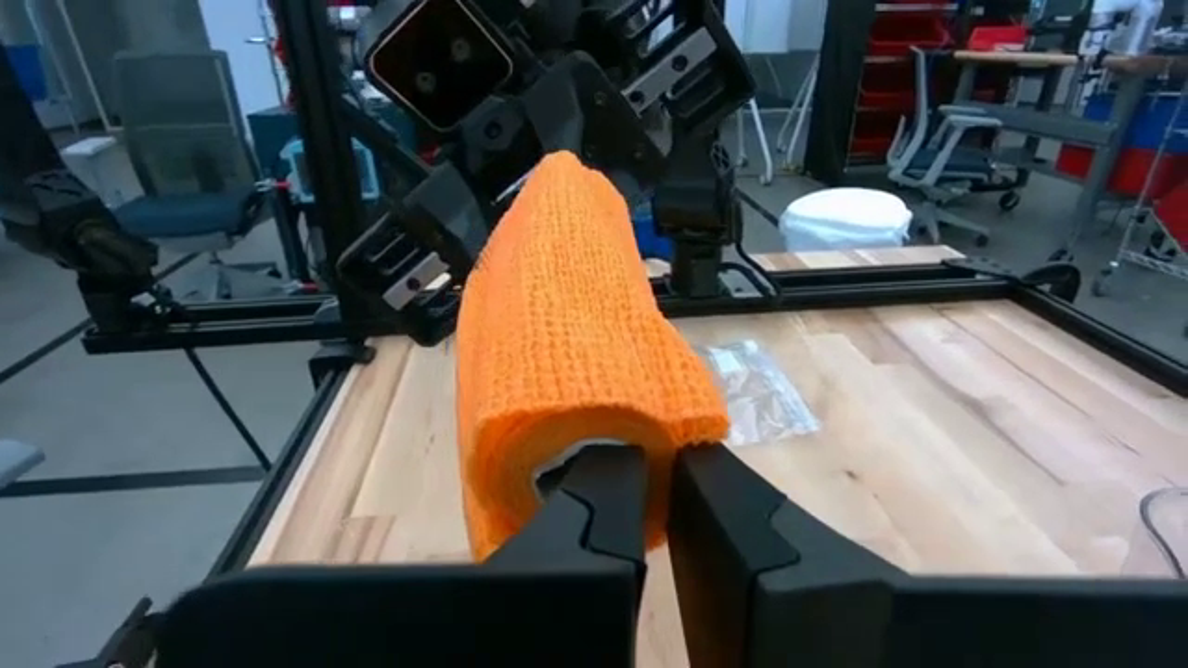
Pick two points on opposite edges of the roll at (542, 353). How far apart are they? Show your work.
True size ~ 4.1 cm
Endpoints: (459, 360), (687, 343)
Size in the image = sqrt((687 - 459)**2 + (360 - 343)**2) = 229 px
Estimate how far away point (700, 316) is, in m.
0.656
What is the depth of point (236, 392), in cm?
204.3
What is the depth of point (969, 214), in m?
3.523
